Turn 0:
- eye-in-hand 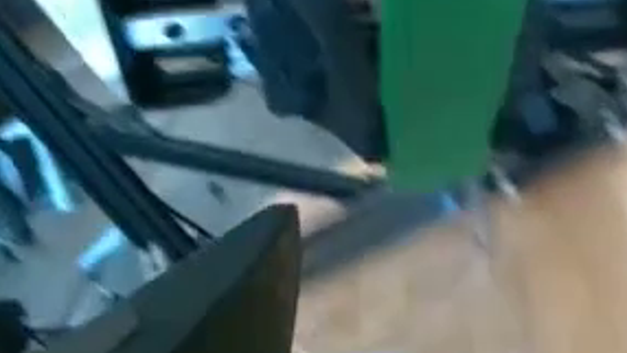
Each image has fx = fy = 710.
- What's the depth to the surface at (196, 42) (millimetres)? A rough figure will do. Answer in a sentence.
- The surface at (196, 42) lies at roughly 250 mm from the camera.
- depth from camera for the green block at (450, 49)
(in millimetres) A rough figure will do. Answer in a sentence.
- The camera sees the green block at (450, 49) at a depth of 164 mm.
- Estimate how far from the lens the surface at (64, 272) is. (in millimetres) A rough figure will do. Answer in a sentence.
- The range from the camera to the surface at (64, 272) is 3244 mm.
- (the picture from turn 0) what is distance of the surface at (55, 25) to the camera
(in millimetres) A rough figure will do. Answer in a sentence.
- Looking through the camera, the surface at (55, 25) is about 4742 mm away.
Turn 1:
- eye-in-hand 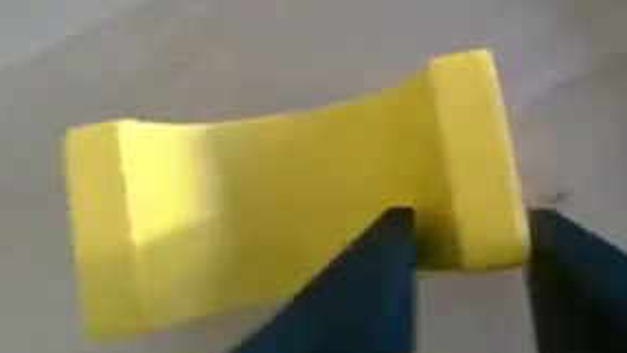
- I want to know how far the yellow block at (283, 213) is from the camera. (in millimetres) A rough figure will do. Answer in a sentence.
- The camera sees the yellow block at (283, 213) at a depth of 111 mm.
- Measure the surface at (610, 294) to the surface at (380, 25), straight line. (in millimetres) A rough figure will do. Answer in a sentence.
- A string stretched from the surface at (610, 294) to the surface at (380, 25) would measure 68 mm.
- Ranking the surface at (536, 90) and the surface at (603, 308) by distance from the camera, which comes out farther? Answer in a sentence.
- When the surface at (536, 90) and the surface at (603, 308) are compared by camera distance, the farther is the surface at (536, 90).
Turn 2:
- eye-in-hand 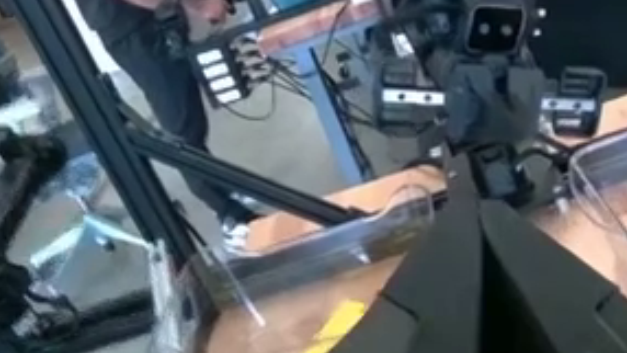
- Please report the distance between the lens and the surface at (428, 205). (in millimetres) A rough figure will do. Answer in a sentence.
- In this image, the depth of the surface at (428, 205) is roughly 765 mm.
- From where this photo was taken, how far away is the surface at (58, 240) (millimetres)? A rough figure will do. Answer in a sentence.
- The surface at (58, 240) appears at a camera distance of 3200 mm.
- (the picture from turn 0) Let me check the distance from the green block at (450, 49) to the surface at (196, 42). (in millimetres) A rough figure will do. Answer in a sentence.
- The green block at (450, 49) and the surface at (196, 42) sit about 114 mm from each other.
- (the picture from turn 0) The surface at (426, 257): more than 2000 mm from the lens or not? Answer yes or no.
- no
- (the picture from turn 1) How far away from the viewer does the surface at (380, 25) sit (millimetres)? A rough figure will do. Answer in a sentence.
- The picture puts the surface at (380, 25) at a depth of 124 mm.
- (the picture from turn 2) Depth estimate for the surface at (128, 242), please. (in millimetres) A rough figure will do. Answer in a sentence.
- The estimated depth of the surface at (128, 242) from the camera is 3006 mm.
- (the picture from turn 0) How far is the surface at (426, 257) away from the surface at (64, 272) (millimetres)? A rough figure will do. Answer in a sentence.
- The surface at (426, 257) and the surface at (64, 272) sit about 2891 mm from each other.
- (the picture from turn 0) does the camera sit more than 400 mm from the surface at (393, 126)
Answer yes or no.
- no
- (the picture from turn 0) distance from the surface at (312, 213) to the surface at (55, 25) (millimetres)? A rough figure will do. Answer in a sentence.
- The segment joining the surface at (312, 213) and the surface at (55, 25) has a length of 4469 mm.
